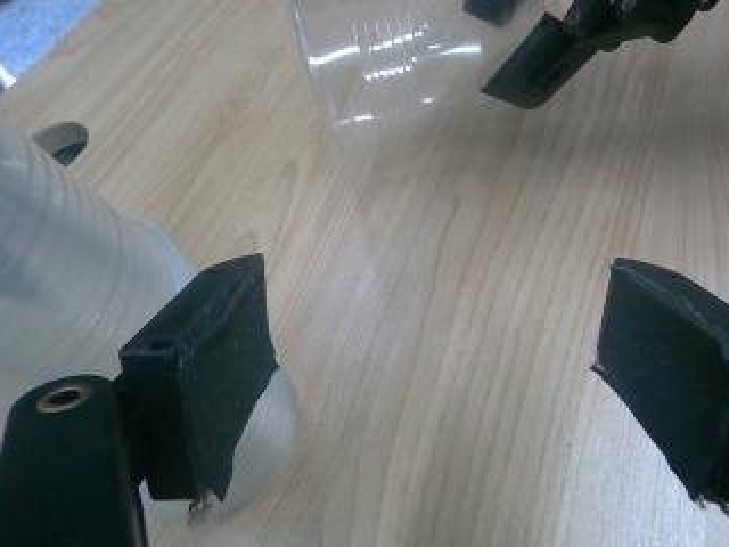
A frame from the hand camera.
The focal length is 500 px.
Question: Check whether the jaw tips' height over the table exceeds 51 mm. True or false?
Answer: True.

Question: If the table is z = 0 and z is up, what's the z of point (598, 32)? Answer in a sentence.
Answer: It's 85 mm up.

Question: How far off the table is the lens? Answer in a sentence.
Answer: It's 190 mm up.

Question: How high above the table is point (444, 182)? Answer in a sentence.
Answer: Its height is 0 mm.

